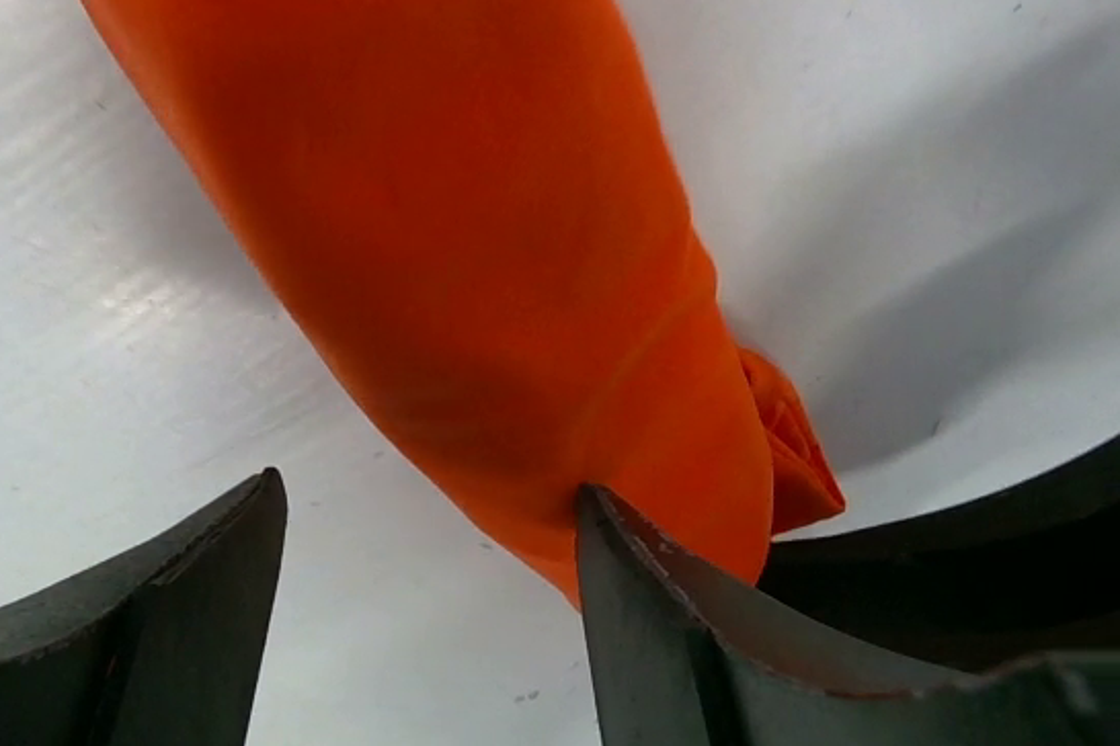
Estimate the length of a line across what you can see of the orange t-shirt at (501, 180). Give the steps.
Real size ≈ 7.9 cm
Edges: (294, 320), (648, 82)
Apparent size = √((648 − 294)² + (320 − 82)²) = 427 px
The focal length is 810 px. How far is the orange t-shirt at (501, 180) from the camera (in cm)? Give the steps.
Depth = focal length × real size ÷ apparent size = 810 × 7.9 ÷ 427 = 15.0 cm
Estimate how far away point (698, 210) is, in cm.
18.7
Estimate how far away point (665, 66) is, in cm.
16.5
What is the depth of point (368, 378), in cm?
14.5
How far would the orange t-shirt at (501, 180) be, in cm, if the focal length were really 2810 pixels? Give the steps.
Depth = focal length × real size ÷ apparent size = 2810 × 7.9 ÷ 427 = 52.0 cm
